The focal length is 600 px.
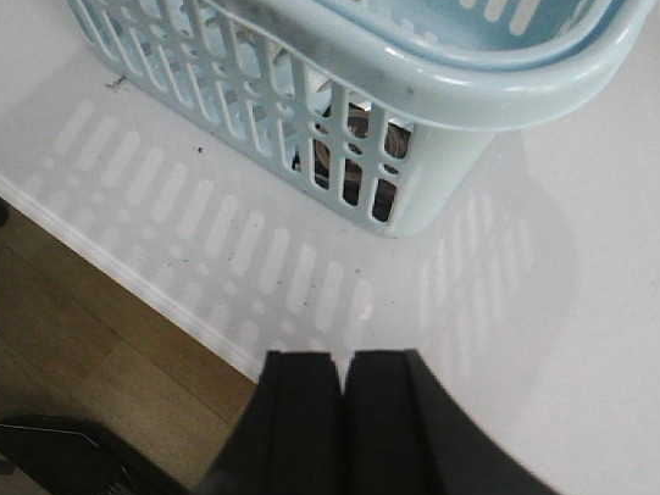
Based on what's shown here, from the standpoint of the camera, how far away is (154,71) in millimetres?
360

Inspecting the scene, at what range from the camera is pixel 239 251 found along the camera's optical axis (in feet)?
1.164

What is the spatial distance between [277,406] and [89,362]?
1.142 m

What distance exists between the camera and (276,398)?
9.8 centimetres

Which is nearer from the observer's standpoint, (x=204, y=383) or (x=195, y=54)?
(x=195, y=54)

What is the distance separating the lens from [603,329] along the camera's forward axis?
34.8 cm

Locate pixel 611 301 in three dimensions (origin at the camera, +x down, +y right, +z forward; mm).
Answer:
(32, 165, 355)

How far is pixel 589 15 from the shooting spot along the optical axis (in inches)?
7.55

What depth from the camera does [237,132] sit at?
13.95 inches

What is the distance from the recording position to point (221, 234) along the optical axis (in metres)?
0.358

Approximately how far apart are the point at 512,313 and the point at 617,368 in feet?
0.207

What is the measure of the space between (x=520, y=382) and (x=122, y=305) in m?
0.985

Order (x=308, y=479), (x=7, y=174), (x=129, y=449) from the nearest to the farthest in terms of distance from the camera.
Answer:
(x=308, y=479) → (x=7, y=174) → (x=129, y=449)

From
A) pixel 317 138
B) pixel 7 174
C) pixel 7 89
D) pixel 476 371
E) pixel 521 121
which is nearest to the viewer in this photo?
pixel 521 121

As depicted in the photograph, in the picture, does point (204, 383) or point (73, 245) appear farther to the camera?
point (204, 383)

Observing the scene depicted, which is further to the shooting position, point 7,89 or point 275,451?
point 7,89

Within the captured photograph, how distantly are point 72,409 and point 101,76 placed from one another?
86.6 cm

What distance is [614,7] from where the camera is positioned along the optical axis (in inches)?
7.68

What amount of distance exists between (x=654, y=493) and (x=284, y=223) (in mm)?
245

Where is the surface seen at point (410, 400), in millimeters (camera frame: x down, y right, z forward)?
(25, 13, 97)

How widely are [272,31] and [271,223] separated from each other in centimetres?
17.8

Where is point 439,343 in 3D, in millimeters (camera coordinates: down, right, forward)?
(54, 62, 340)

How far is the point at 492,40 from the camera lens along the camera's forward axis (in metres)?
0.411
